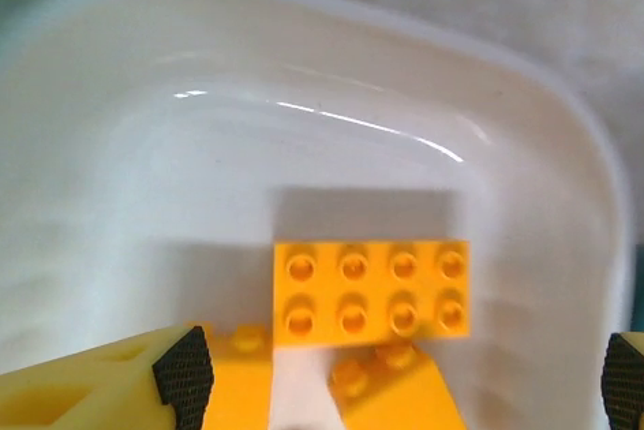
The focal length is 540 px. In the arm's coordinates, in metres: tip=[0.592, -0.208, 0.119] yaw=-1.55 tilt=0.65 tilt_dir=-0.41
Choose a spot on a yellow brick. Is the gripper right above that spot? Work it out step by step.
Yellow brick: pixel (404, 423)
Going straight down, the gripper lands at: (332, 303)
Gap right in the picture ≈ 0.020 m
Gap up in the picture ≈ -0.033 m
Picture right, in the arm's axes = (cos(yaw), sin(yaw)) = (cos(-1.55), sin(-1.55)) = (0.021, -1.000)
Picture up, in the arm's axes = (-sin(yaw), cos(yaw)) = (1.000, 0.021)
Move = gap right × picture right + gap up × picture up = 0.020 × (0.021, -1.000) + (-0.033) × (1.000, 0.021) = (-0.033, -0.021) m
Goal = tip + move = (0.592, -0.208) + (-0.033, -0.021) = (0.559, -0.229) m
Distance to move = √((-0.033)² + (-0.021)²) = 0.039 m
Lined up (within 0.02 m)? 0.039 ≥ 0.02, so no
